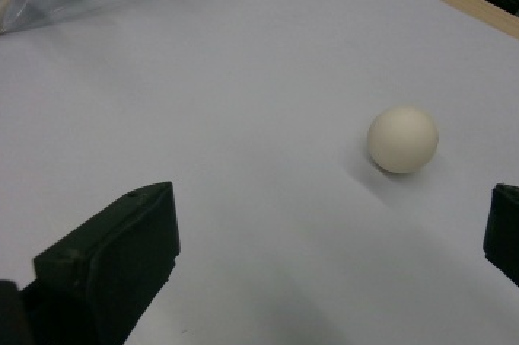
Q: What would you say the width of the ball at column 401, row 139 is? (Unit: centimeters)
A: ~3.8 centimeters
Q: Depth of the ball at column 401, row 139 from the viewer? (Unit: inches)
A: ~6.8 inches
